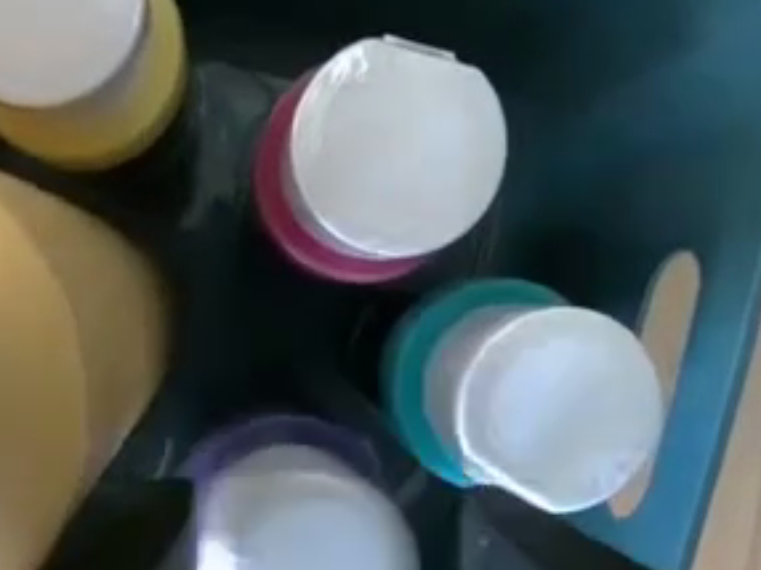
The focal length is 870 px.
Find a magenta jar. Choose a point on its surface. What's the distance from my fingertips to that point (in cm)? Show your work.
Where the fingertips would meet: at (335, 538), depth ≈ 11.0 cm
Magenta jar: at (389, 147), depth ≈ 10.6 cm
Forward = object depth - fingertip depth = 10.6 - 11.0 = -0.4 cm
Right of the fingertips ≈ 0.6 cm
Down from the fingertips ≈ -4.9 cm
Straight-line distance = √(forward² + right² + down²) = √((-0.4)² + 0.6² + (-4.9)²) = 5.0 cm
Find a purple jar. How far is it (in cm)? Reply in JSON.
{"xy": [304, 555], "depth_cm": 10.9}
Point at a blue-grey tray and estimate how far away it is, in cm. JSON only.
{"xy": [743, 195], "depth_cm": 13.4}
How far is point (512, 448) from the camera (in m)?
0.112
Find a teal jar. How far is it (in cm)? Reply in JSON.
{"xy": [544, 408], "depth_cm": 11.1}
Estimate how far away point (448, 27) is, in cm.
17.4
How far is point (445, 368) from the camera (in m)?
0.119
